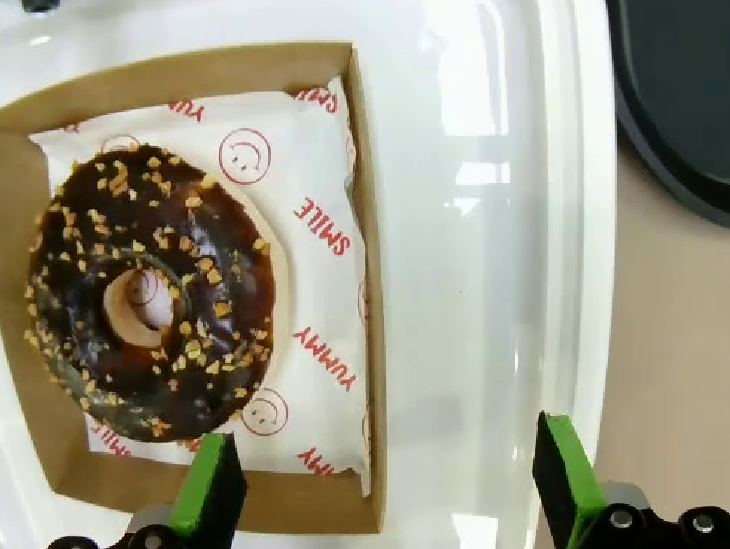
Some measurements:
What distance is there between pixel (683, 152) and pixel (431, 234) (centimetres)? Answer in a sentence.
Pixel (683, 152) and pixel (431, 234) are 8.9cm apart.
I'd like the distance from the camera to pixel (636, 357). Use centimetres. Answer in a sentence.
The range from the camera to pixel (636, 357) is 17.1cm.
What is the direct line distance between pixel (410, 193) and pixel (620, 142) (centimetres)? Answer in a sentence.
Taking depth into account, pixel (410, 193) and pixel (620, 142) are 7.0cm apart.
How far from the camera would you say pixel (528, 215) is (centimetres)? Answer in a sentence.
The image puts pixel (528, 215) at a depth of 15.6cm.
how far is pixel (528, 215) from pixel (636, 357) in real life
Use centimetres. Answer in a sentence.
Pixel (636, 357) and pixel (528, 215) sit about 6.7cm from each other.
What depth does the camera see pixel (683, 152) at (centimetres)? Answer in a sentence.
The camera sees pixel (683, 152) at a depth of 15.3cm.
